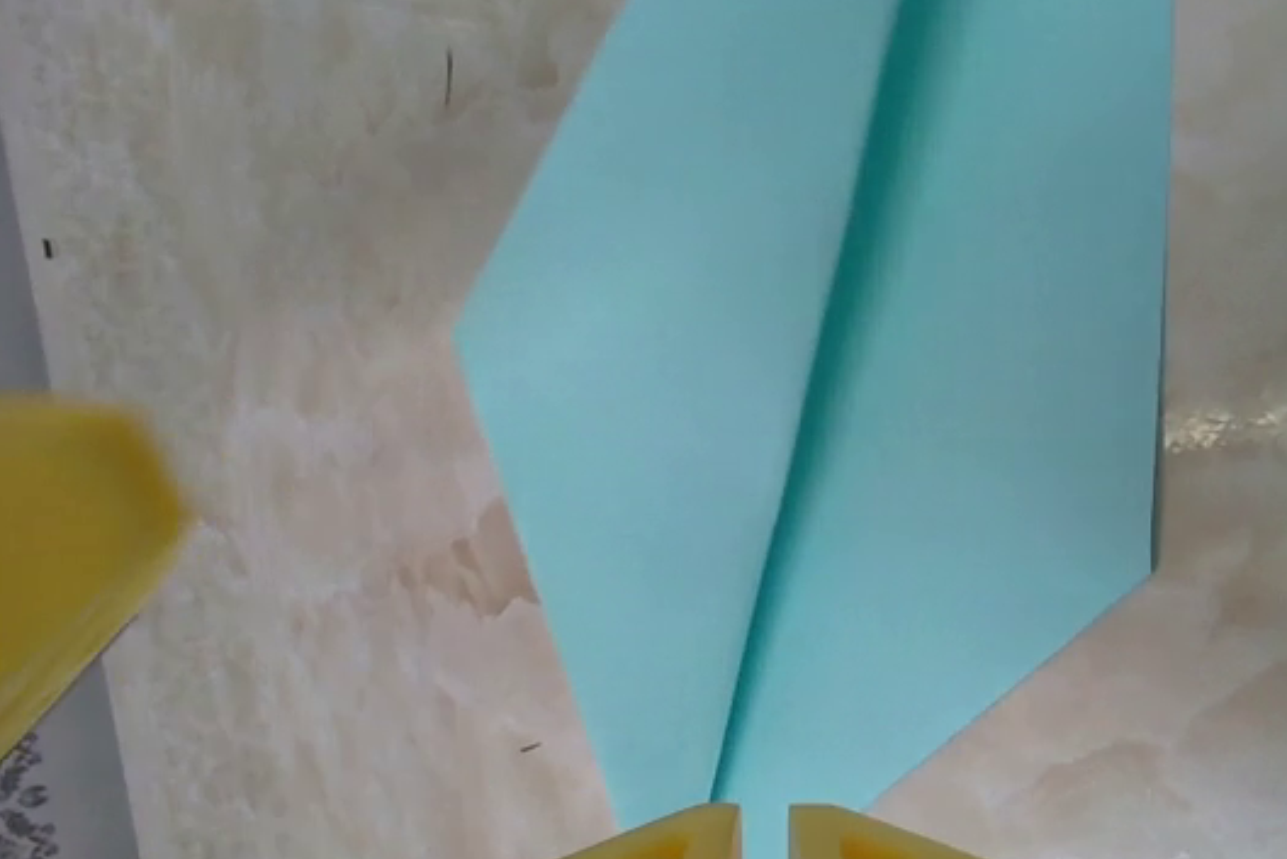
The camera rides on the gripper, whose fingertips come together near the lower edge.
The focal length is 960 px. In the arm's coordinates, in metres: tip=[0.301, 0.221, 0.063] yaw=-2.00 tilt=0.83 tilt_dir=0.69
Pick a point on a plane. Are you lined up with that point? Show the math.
Plane: at (884, 380)
Going straight down, the gripper lands at: (1045, 705)
Offset right in the picture ~ -0.027 m
Offset up in the picture ~ 0.045 m
Picture right, in the arm's axes = (cos(yaw), sin(yaw)) = (cos(-2.00), sin(-2.00)) = (-0.416, -0.909)
Picture up, in the arm's axes = (-sin(yaw), cos(yaw)) = (0.909, -0.416)
Move = offset right * picture right + offset up * picture up = -0.027 * (-0.416, -0.909) + 0.045 * (0.909, -0.416) = (0.052, 0.006) m
Target = tip + move = (0.301, 0.221) + (0.052, 0.006) = (0.353, 0.227) m
Distance to move = sqrt(0.052**2 + 0.006**2) = 0.052 m
Lined up (within 0.02 m)? 0.052 >= 0.02, so no
